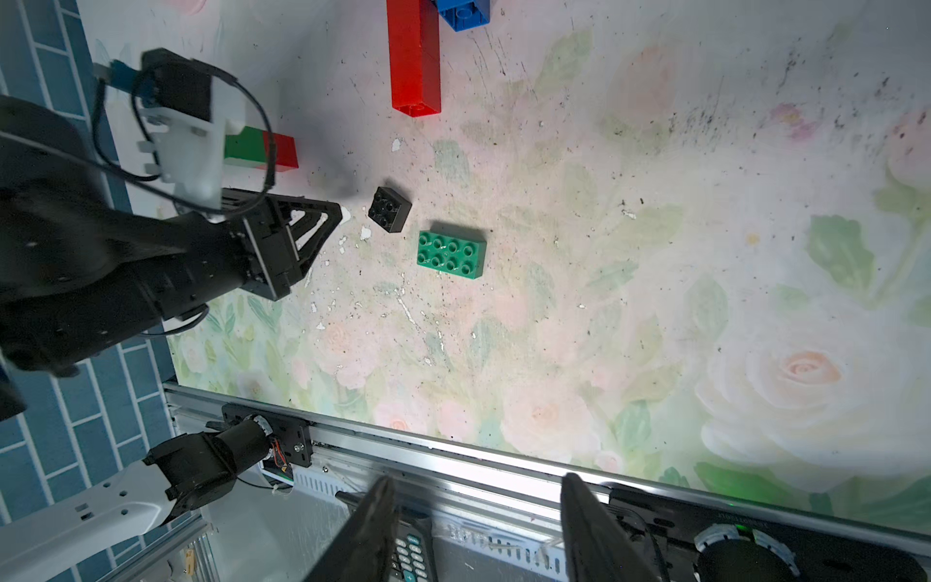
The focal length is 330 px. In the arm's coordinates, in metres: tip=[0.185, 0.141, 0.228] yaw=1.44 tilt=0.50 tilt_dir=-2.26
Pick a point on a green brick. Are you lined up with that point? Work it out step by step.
Green brick: at (444, 253)
Where the gripper would land: (577, 313)
Gap right in the picture ≈ -0.123 m
Gap up in the picture ≈ 0.046 m
Picture right, in the arm's axes = (cos(yaw), sin(yaw)) = (cos(1.44), sin(1.44)) = (0.130, 0.991)
Picture up, in the arm's axes = (-sin(yaw), cos(yaw)) = (-0.991, 0.130)
Move = gap right × picture right + gap up × picture up = -0.123 × (0.130, 0.991) + 0.046 × (-0.991, 0.130) = (-0.062, -0.116) m
Goal = tip + move = (0.185, 0.141) + (-0.062, -0.116) = (0.123, 0.025) m
Distance to move = √((-0.062)² + (-0.116)²) = 0.132 m
Lined up (within 0.02 m)? 0.132 ≥ 0.02, so no
